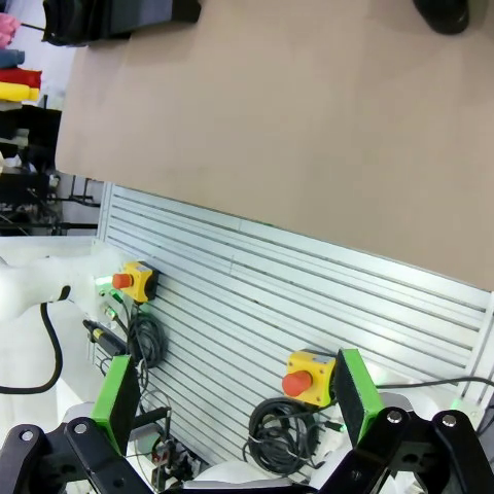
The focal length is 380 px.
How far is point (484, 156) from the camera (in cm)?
33.6
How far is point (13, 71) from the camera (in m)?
1.601
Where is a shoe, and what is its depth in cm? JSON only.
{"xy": [447, 15], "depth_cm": 30.5}
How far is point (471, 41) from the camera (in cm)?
32.2
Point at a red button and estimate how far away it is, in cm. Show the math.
Location: (297, 381)
Opposite edges: (283, 387), (311, 379)
Apparent size = √((311 - 283)² + (387 - 379)²) = 29 px
Physical size ≈ 4.5 cm
Distance = focal length · physical size / apparent size = 380 · 4.5 / 29 = 59.0 cm
